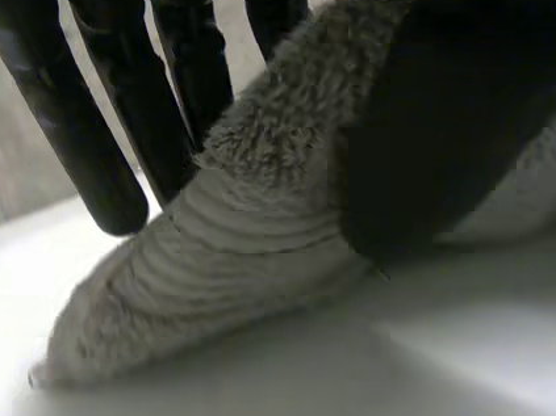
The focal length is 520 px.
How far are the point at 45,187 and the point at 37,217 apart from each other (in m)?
0.041

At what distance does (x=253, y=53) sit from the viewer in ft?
2.312

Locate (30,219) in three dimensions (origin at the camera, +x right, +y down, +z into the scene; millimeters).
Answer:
(-259, 12, 532)

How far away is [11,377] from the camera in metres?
0.298

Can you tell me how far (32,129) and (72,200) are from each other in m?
0.086

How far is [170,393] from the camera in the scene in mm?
276

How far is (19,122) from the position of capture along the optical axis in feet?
1.770

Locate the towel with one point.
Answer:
(200, 272)

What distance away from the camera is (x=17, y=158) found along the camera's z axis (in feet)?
1.775

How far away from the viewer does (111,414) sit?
0.874ft

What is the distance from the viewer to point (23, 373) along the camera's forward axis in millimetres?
301

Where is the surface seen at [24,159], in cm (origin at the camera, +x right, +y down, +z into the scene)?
(-27.0, -5.2, 54.4)

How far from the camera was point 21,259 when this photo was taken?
1.460 feet
